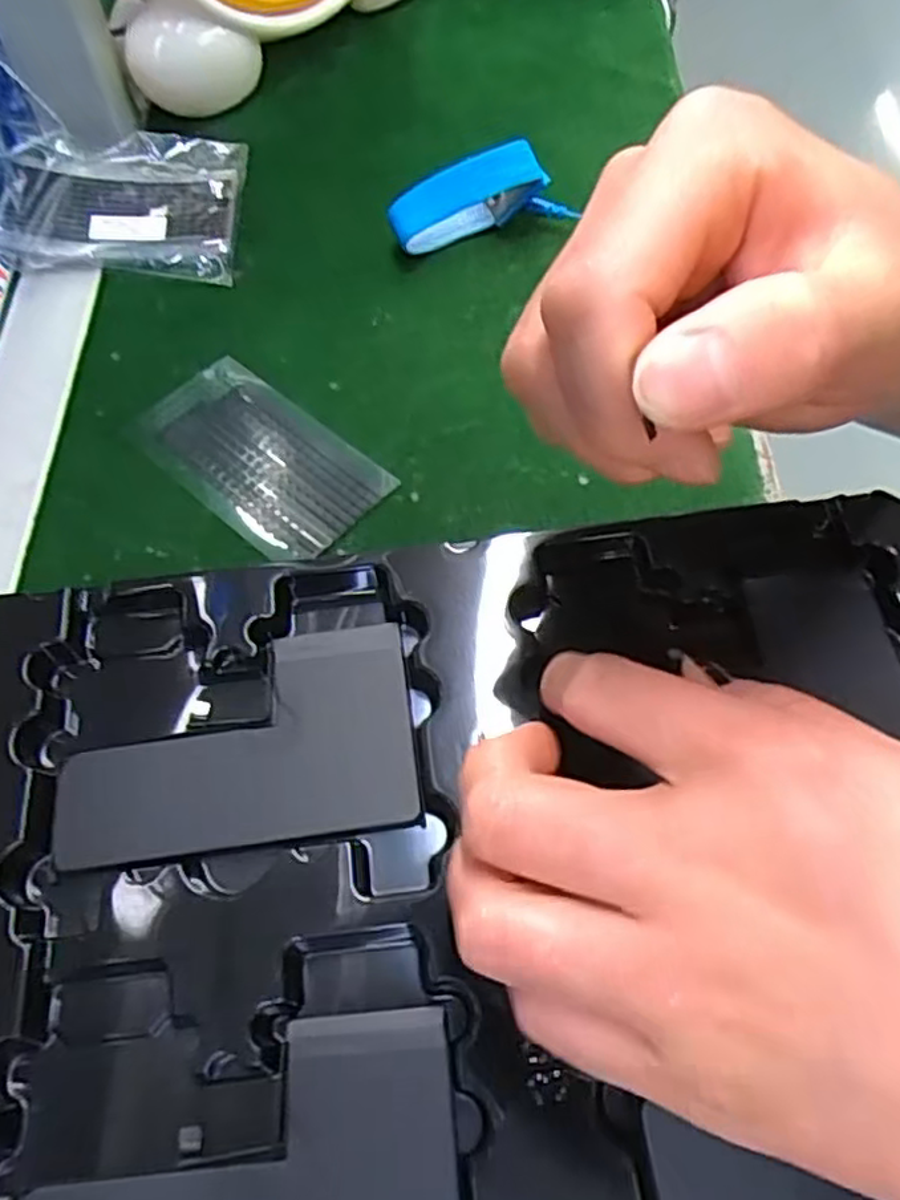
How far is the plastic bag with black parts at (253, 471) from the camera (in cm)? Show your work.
Opposite edges: (168, 394), (349, 530)
True size: about 9.4 cm
Apparent size = sqrt((349 - 168)^2 + (530 - 394)^2) = 226 px
Focal length: about 830 px
Distance from the camera = focal length * true size / apparent size = 830 * 9.4 / 226 = 34.5 cm
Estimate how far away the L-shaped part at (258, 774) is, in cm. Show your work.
Opposite edges: (58, 778), (411, 723)
True size: about 9.8 cm
Apparent size = sqrt((411 - 58)^2 + (778 - 723)^2) = 357 px
Distance from the camera = focal length * true size / apparent size = 830 * 9.8 / 357 = 22.8 cm
